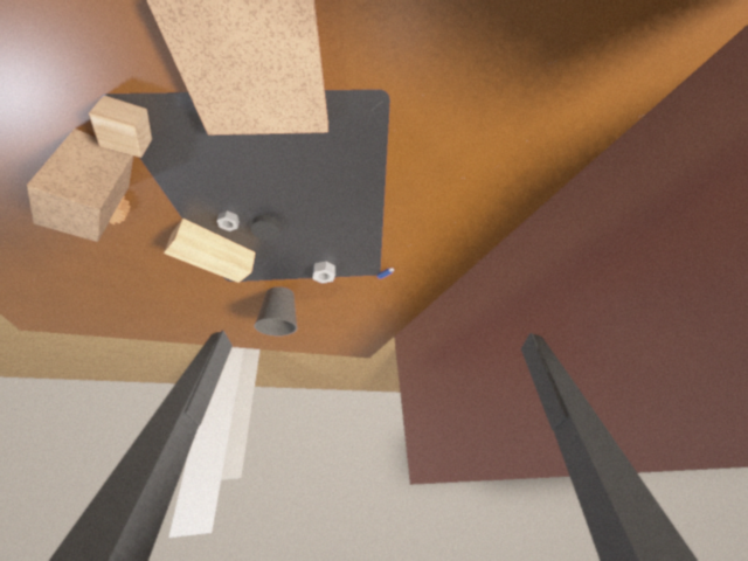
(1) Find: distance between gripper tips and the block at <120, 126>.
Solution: about 36.9 centimetres
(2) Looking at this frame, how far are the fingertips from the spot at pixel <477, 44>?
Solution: about 33.4 centimetres
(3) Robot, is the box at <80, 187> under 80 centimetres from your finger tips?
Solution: yes
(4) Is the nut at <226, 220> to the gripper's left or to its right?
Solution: left
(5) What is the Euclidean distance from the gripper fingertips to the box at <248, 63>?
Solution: about 30.6 centimetres
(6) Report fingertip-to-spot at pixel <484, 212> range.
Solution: about 44.5 centimetres
